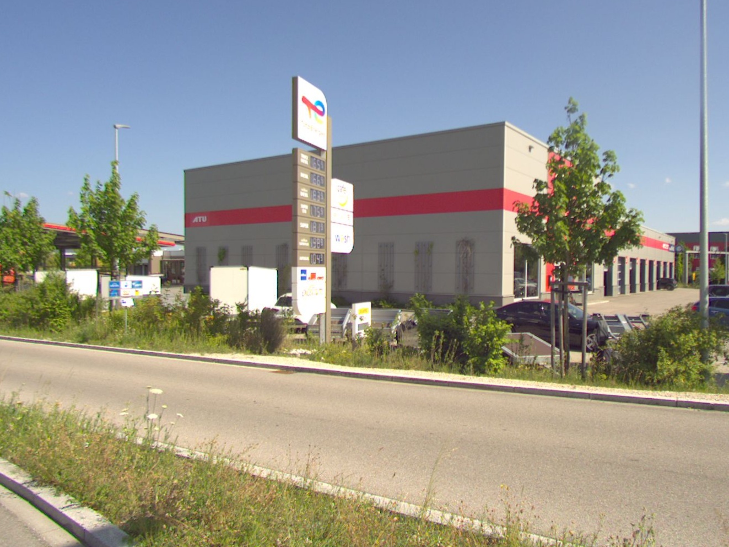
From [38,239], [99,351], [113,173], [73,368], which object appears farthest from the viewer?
[38,239]

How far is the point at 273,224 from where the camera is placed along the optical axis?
3544 cm

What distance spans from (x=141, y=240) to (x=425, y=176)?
47.4 ft

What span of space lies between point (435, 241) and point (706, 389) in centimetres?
2015

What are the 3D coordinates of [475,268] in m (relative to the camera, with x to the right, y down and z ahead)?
(5.48, -0.26, 26.70)

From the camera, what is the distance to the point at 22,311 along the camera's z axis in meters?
22.1

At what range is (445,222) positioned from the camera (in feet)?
90.8

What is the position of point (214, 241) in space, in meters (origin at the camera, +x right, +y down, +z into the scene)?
(-10.35, -2.16, 39.09)

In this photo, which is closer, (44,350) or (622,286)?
(44,350)

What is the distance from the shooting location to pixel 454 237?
27.3 meters

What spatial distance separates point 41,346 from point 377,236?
17.7 metres

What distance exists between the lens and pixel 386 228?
30.0 meters

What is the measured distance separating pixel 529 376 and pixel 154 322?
10818mm

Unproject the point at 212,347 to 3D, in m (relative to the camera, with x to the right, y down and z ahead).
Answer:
(-3.54, 1.68, 13.21)

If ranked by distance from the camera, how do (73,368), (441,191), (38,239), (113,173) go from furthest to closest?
(441,191) → (38,239) → (113,173) → (73,368)

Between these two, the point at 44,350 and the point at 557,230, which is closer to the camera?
the point at 557,230

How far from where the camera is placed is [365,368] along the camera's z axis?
10.9 metres

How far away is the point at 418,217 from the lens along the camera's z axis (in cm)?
2871

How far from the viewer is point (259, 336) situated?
14.4 meters

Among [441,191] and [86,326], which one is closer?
[86,326]

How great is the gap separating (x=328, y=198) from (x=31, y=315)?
12.2m

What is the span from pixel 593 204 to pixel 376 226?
20.5 metres

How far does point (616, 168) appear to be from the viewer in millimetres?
10095
